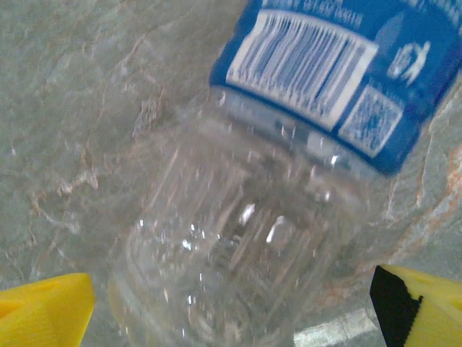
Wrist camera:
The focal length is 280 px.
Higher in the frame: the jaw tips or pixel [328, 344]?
the jaw tips
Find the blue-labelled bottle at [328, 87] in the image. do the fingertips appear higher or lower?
lower
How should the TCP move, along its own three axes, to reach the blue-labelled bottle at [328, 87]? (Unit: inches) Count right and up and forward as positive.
[+0.8, +2.5, -0.3]
